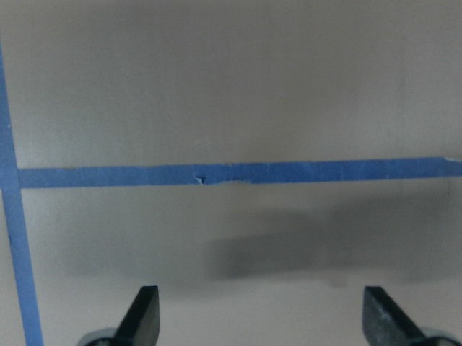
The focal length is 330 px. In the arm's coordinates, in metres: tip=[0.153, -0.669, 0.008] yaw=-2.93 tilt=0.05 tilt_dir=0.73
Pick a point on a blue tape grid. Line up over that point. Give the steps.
Blue tape grid: pixel (15, 179)
Where the gripper would land: (258, 281)
Error right in the picture ≈ -0.123 m
Error up in the picture ≈ 0.055 m
Picture right, in the arm's axes = (cos(yaw), sin(yaw)) = (cos(-2.93), sin(-2.93)) = (-0.978, -0.210)
Picture up, in the arm's axes = (-sin(yaw), cos(yaw)) = (0.210, -0.978)
Move = error right · picture right + error up · picture up = -0.123 · (-0.978, -0.210) + 0.055 · (0.210, -0.978) = (0.132, -0.028) m
Target = tip + move = (0.153, -0.669) + (0.132, -0.028) = (0.285, -0.697) m
Distance to move = √(0.132² + (-0.028)²) = 0.135 m
Lined up before the move (within 0.02 m)? 0.135 ≥ 0.02, so no
